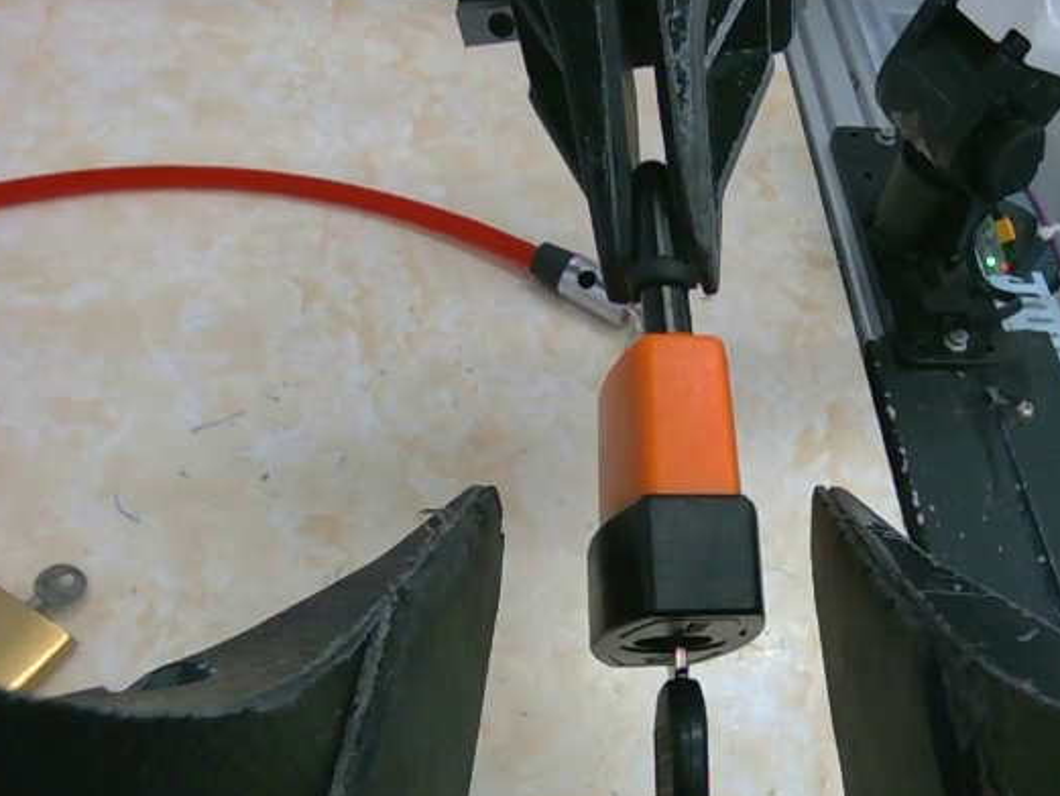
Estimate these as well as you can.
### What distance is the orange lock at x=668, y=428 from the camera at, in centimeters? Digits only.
11.8

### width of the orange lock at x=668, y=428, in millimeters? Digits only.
20

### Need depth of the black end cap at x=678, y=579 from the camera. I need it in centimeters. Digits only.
10.7

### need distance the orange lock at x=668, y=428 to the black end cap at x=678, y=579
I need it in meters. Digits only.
0.021

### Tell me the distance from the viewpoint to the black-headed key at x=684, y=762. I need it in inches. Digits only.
4.4

